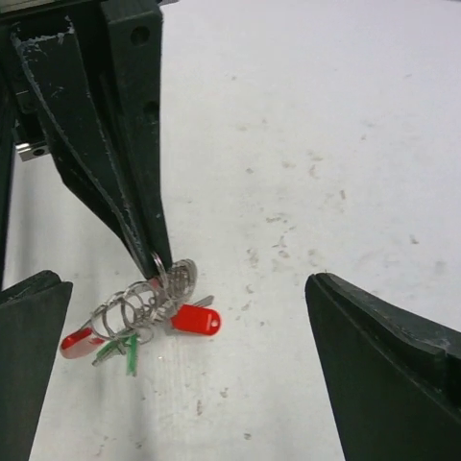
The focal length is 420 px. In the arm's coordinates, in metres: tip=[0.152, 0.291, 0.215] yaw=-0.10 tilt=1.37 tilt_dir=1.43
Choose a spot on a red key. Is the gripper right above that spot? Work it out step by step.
Red key: pixel (198, 319)
Spot straight below the gripper: (135, 375)
Offset right in the image ≈ 0.049 m
Offset up in the image ≈ 0.046 m
Image right, in the arm's axes = (cos(yaw), sin(yaw)) = (cos(-0.10), sin(-0.10)) = (0.995, -0.100)
Image up, in the arm's axes = (-sin(yaw), cos(yaw)) = (0.100, 0.995)
Move = offset right · image right + offset up · image up = 0.049 · (0.995, -0.100) + 0.046 · (0.100, 0.995) = (0.053, 0.041) m
New position = tip + move = (0.152, 0.291) + (0.053, 0.041) = (0.205, 0.332) m
Distance to move = √(0.053² + 0.041²) = 0.067 m
Lined up (within 0.02 m)? 0.067 ≥ 0.02, so no
